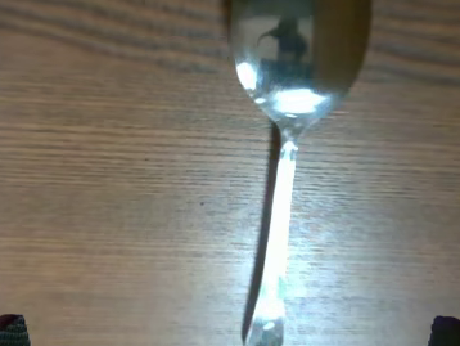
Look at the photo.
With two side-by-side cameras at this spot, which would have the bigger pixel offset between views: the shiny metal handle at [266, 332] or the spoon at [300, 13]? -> The spoon.
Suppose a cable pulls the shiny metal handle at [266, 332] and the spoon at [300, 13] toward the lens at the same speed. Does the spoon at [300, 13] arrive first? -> Yes.
